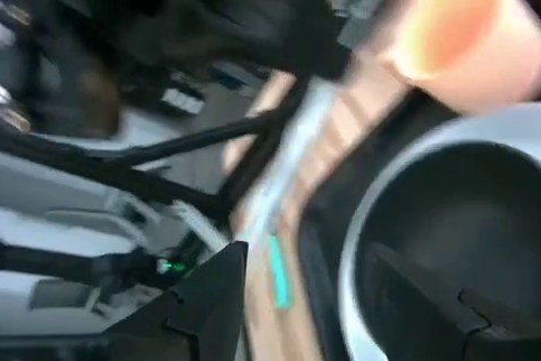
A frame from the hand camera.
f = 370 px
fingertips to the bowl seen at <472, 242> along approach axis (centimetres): 14.3
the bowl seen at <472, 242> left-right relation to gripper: right
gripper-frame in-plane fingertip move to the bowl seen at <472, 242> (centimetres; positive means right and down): 13.2, 6.7
